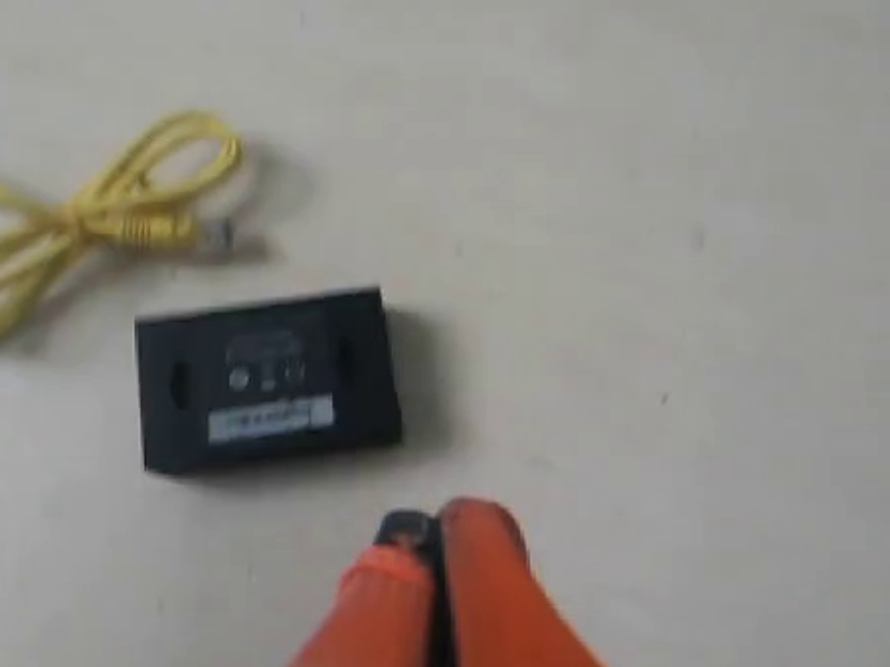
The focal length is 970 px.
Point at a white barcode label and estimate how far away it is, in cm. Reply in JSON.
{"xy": [299, 414], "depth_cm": 31.2}
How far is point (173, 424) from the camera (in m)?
0.31
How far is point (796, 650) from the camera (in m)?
0.31
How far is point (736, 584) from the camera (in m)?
0.32
